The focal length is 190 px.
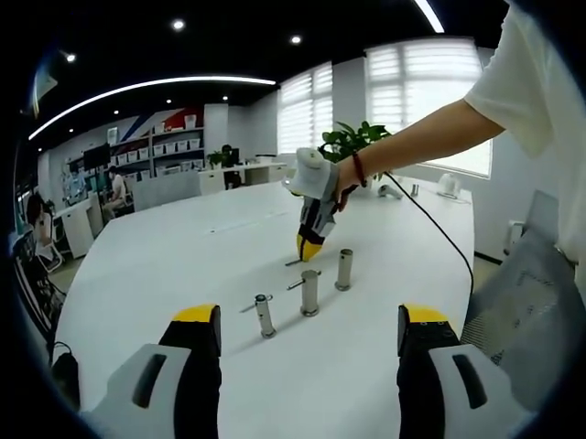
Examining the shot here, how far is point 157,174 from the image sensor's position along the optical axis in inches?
138.40

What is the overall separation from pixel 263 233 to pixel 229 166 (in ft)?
10.24

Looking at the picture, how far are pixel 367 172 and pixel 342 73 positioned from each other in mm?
3122

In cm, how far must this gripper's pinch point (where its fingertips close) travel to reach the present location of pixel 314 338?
11.9

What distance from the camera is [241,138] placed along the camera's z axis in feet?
15.86

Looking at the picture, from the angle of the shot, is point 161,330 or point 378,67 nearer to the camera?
point 161,330

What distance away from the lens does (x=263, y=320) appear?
19.3 cm

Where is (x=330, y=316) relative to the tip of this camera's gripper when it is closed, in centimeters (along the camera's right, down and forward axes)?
(3.0, 6.7, 12.2)

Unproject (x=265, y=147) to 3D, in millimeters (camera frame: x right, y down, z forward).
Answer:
(-984, -1875, 4470)

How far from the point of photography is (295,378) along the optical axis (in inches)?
6.00

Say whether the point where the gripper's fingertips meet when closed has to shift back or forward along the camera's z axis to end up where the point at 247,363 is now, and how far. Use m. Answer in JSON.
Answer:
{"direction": "forward", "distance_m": 0.050}

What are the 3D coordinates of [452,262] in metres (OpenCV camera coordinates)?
(0.324, 0.087, 0.333)

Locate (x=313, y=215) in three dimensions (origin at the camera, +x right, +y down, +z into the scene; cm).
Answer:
(1.4, -1.5, 35.0)

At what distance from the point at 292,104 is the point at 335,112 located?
1307mm

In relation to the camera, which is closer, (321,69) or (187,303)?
(187,303)

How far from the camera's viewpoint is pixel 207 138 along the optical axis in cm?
421.1

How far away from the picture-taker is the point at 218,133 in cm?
437.0

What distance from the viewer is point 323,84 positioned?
9.145 feet

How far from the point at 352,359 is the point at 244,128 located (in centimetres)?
572.5

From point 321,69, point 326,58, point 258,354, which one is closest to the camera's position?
point 258,354

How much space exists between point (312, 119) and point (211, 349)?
3.70m

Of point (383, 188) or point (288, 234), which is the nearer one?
point (288, 234)

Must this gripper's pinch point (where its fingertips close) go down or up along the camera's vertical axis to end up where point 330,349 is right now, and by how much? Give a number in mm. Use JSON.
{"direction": "down", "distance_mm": 86}

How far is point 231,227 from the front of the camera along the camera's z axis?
1.760 ft

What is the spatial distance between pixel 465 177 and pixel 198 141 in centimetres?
534.0

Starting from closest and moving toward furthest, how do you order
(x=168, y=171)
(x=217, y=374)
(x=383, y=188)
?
(x=217, y=374), (x=383, y=188), (x=168, y=171)

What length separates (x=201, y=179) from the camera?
2498 mm
